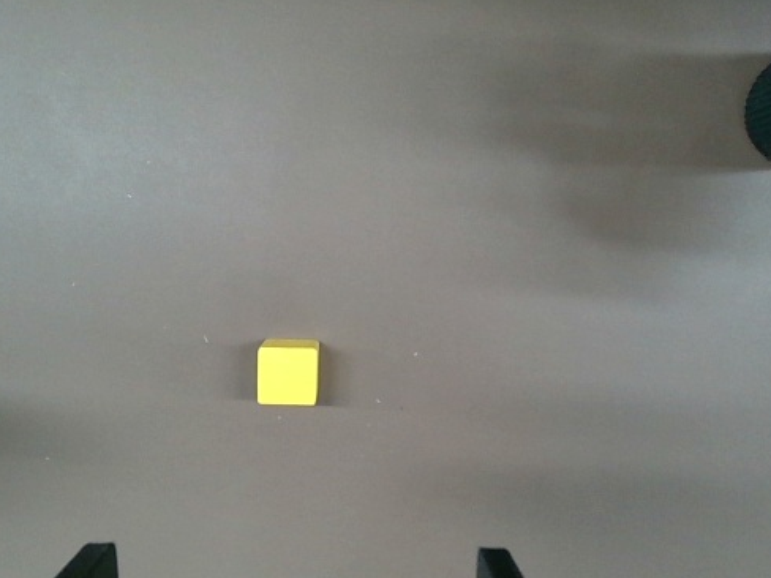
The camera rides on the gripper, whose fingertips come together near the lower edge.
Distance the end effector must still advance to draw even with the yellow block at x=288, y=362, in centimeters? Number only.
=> 35.6
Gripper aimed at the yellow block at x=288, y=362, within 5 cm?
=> yes
